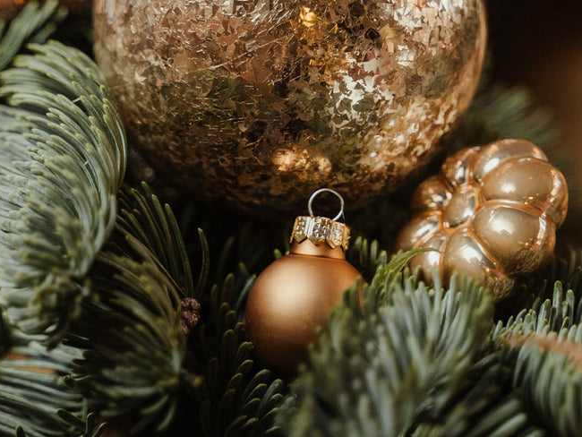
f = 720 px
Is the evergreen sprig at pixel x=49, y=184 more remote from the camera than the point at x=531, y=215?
No.

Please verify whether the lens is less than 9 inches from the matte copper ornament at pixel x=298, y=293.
Yes.

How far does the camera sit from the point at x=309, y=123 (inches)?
7.1 inches.

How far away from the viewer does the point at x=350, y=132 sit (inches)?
7.2 inches.

